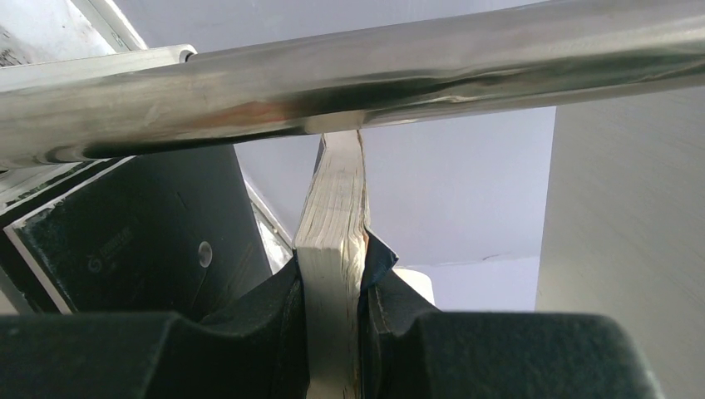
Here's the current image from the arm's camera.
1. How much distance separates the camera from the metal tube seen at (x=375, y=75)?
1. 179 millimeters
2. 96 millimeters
2
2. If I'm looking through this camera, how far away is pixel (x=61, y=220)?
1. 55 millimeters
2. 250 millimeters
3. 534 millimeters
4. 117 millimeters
4
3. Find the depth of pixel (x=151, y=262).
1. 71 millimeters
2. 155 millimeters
2
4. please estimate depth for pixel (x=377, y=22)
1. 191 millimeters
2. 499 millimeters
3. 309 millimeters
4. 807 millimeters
3
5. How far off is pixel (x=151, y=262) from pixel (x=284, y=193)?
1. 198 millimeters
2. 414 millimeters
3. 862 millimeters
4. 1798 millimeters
2
